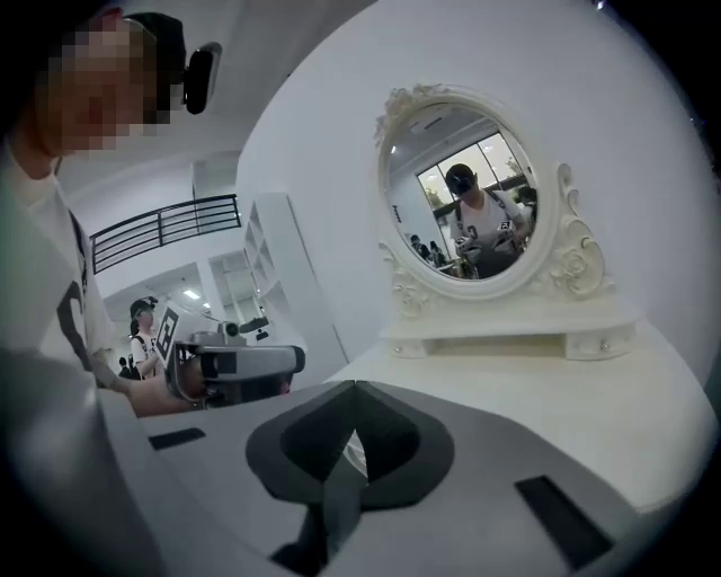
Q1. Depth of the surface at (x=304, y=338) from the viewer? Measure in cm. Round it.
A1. 108 cm

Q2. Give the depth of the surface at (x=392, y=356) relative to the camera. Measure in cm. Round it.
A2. 61 cm

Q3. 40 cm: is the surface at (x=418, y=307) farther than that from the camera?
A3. yes

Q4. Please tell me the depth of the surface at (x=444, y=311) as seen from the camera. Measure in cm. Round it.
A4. 53 cm

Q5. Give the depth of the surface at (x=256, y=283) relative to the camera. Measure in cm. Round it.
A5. 157 cm

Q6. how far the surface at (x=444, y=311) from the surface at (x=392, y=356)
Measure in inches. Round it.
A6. 10 in

